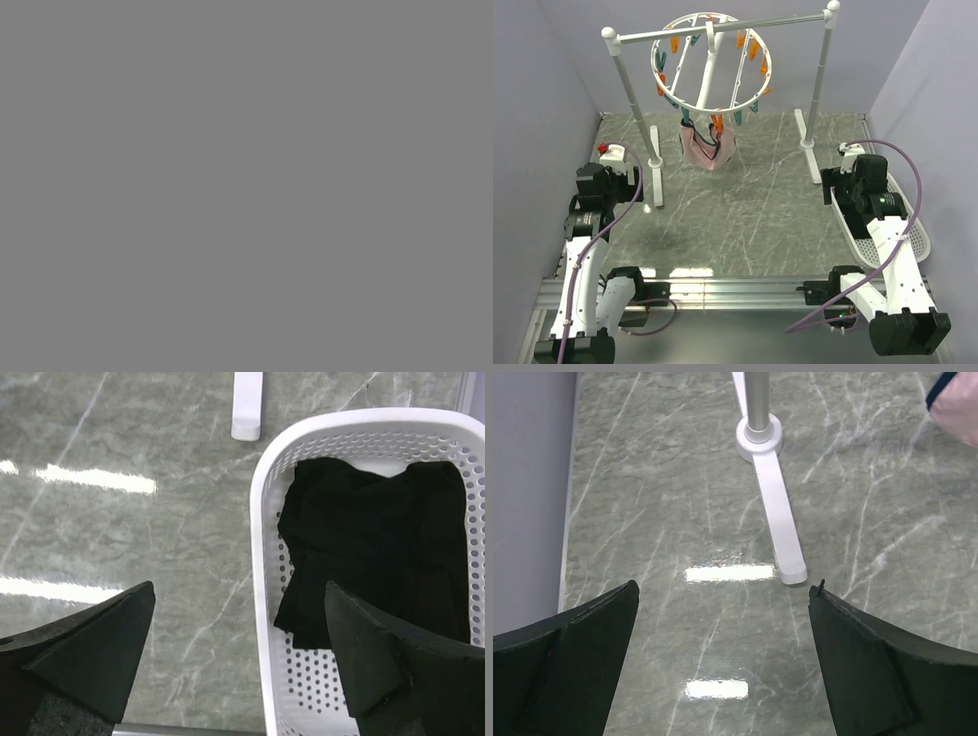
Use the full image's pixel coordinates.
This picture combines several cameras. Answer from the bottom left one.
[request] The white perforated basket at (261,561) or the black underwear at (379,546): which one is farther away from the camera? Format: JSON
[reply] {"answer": "black underwear"}
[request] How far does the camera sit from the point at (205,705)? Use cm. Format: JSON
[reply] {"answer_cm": 34.1}
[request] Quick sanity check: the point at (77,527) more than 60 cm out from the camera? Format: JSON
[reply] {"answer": false}
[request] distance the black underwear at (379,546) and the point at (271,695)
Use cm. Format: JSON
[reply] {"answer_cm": 18.5}
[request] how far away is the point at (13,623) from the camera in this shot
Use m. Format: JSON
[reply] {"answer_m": 0.315}
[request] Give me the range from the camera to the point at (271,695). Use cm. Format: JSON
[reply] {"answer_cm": 25.2}
